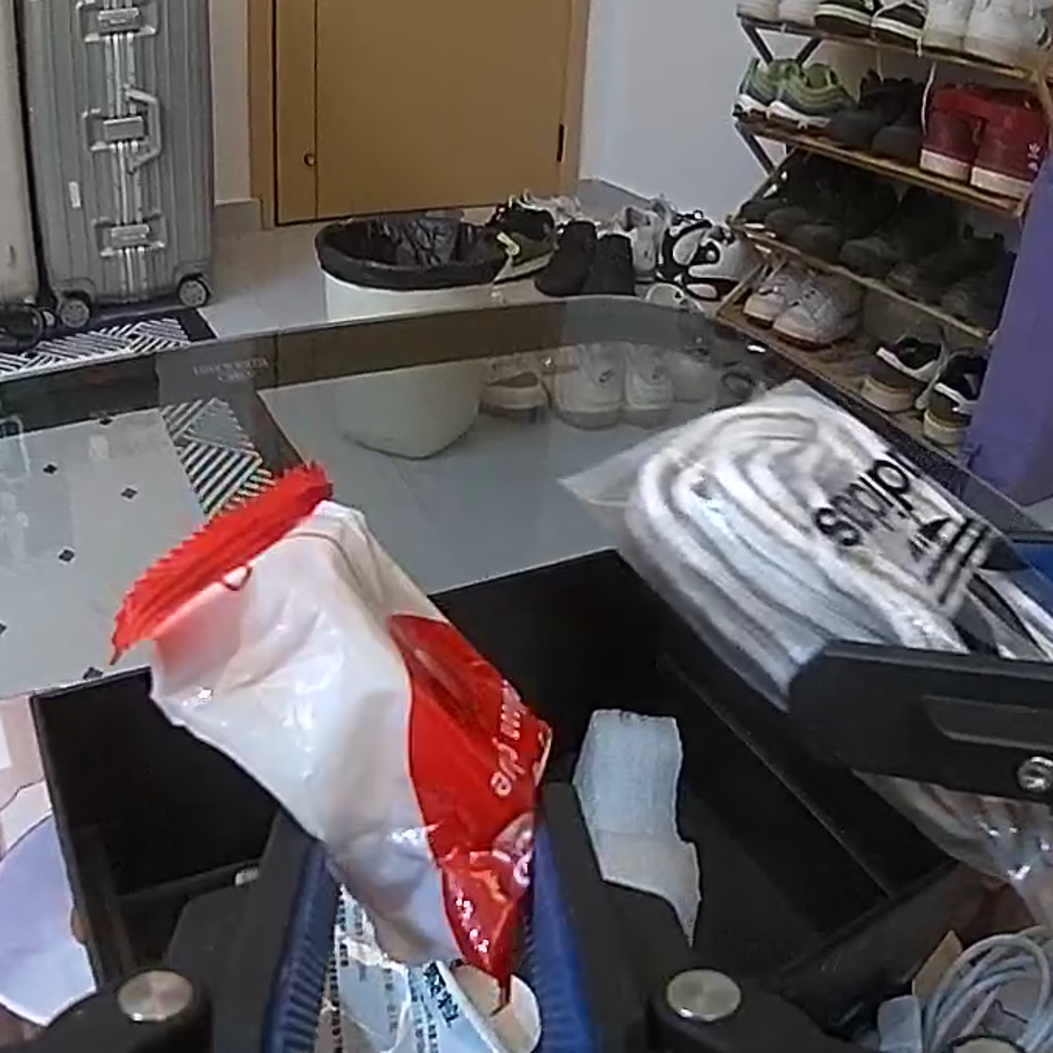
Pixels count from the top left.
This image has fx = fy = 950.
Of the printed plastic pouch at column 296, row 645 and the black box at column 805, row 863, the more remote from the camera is the black box.
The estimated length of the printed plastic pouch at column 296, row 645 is 6.2 cm.
